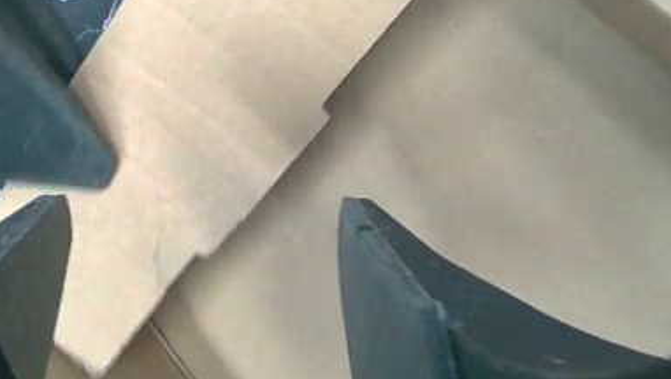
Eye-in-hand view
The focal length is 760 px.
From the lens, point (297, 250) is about 25.0 cm away.
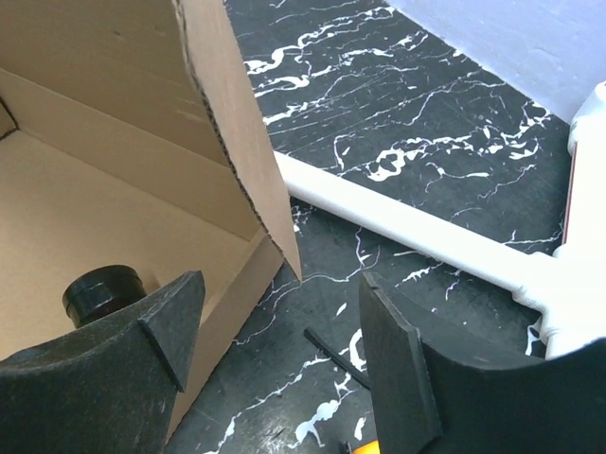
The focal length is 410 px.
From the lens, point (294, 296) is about 26.1 cm away.
